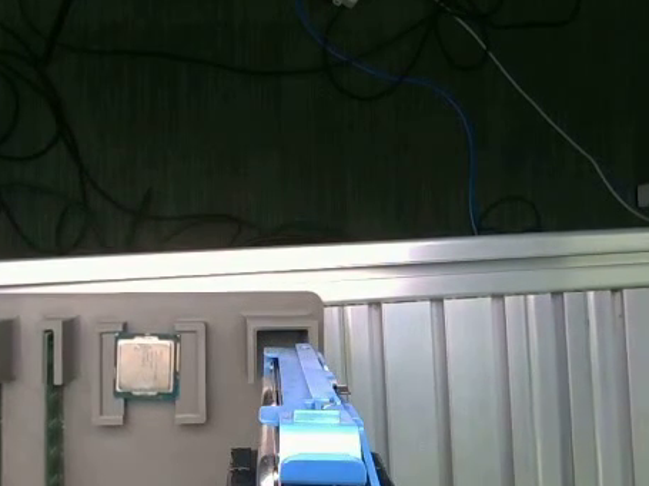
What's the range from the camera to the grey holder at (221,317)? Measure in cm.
It's 33.5 cm away.
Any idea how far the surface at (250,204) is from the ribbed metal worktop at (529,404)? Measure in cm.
I'd say 87.8 cm.
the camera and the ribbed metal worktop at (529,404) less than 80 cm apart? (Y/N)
Y
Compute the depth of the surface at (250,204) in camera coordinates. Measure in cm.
117.9 cm.
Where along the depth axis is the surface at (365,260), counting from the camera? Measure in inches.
The depth is 14.1 in.
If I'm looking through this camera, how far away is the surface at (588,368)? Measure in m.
I'd say 0.377 m.
